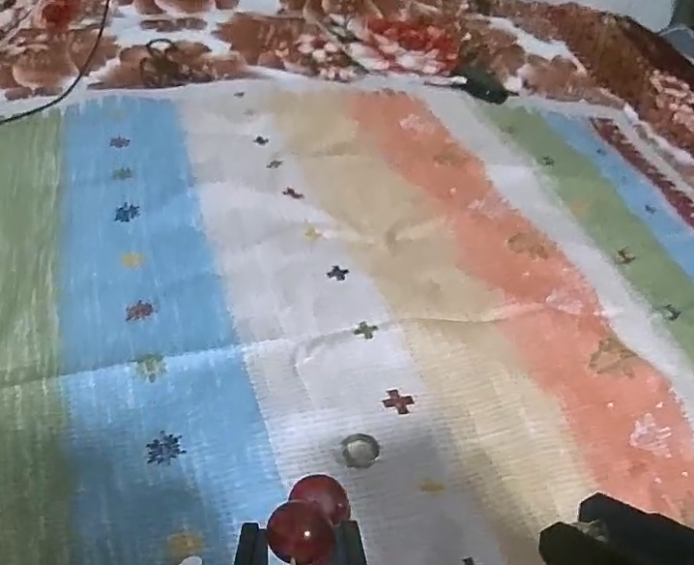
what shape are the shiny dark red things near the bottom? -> round, like balls
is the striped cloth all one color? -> no, it has stripes in several colors, like green, blue, white, tan and orange.
Which is the closer of the two, pixel (68, 83) or pixel (630, 499)? Answer in JSON. -> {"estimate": "pixel (630, 499)"}
The striped bedspread at (114, 302) from pixel (132, 396), distance in cm? Answer in JSON. -> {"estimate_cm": 8.4}
Which one is more distant from the lens: the striped bedspread at (114, 302) or pixel (132, 396)? Answer in JSON. -> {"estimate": "striped bedspread at (114, 302)"}
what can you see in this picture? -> a striped cloth with small printed motifs, a flowery brown, red and white fabric behind it, two red balls, a small round ring-like object, a dark cord and some black gripper parts.
What's the distance from my viewpoint to pixel (499, 550) in cm? Answer in JSON. -> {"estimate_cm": 29.7}
